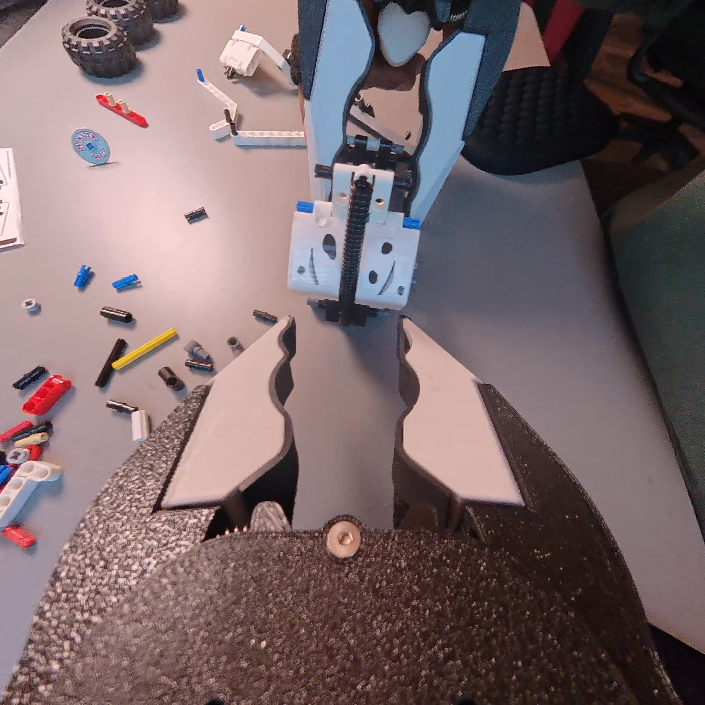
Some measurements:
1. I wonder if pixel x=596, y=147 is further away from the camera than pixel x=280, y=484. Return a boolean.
True
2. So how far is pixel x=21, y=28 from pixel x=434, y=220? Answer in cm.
46.4 cm.
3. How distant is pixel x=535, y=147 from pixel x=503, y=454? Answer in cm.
32.3 cm.
